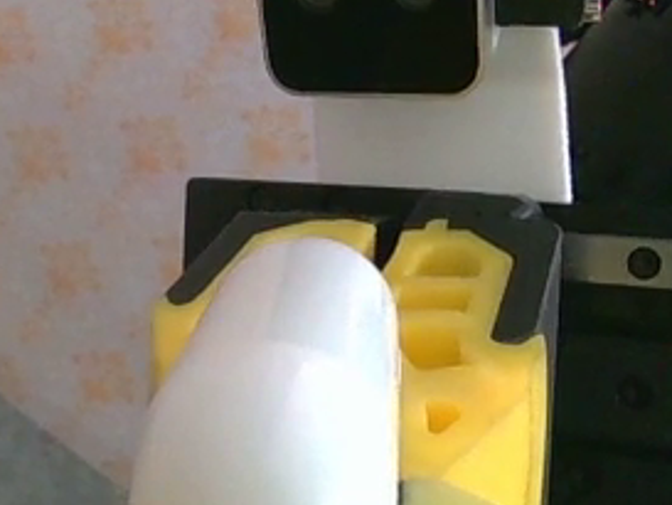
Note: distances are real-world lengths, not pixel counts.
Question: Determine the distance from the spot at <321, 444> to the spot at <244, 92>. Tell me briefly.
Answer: Somewhere around 65.0 centimetres.

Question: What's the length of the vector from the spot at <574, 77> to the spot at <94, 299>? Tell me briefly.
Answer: They're about 57.9 centimetres apart.

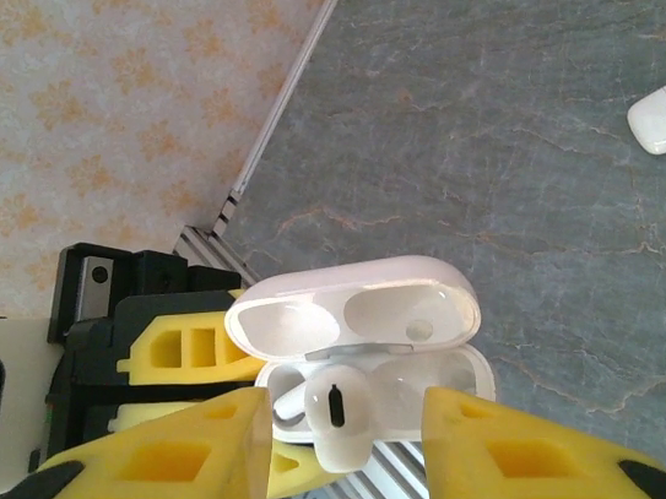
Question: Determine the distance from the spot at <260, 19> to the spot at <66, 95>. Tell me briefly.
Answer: Somewhere around 26.5 centimetres.

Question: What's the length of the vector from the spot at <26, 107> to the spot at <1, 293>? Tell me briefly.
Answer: They're about 24.5 centimetres apart.

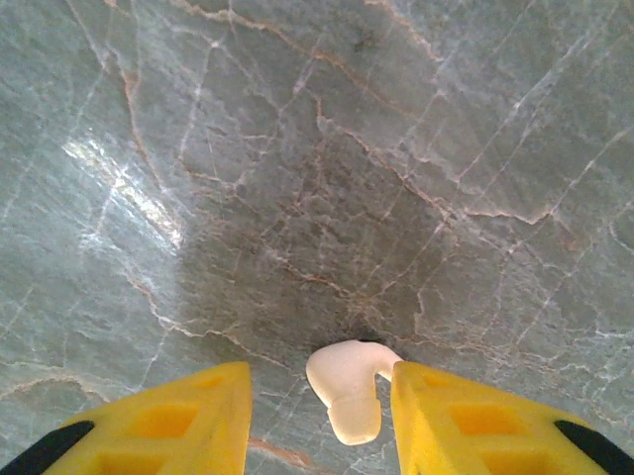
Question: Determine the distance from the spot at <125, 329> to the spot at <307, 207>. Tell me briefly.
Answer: Somewhere around 5.4 centimetres.

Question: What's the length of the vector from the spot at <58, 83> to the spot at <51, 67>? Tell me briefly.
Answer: They're about 0.3 centimetres apart.

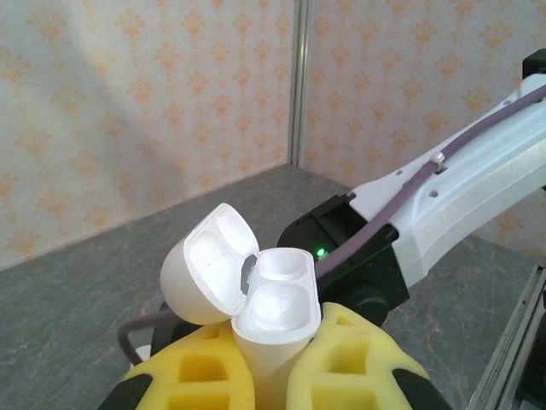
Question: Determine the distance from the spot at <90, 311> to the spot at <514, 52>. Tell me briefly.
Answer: Somewhere around 90.3 centimetres.

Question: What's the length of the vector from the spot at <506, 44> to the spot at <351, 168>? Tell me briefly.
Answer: They're about 46.1 centimetres apart.

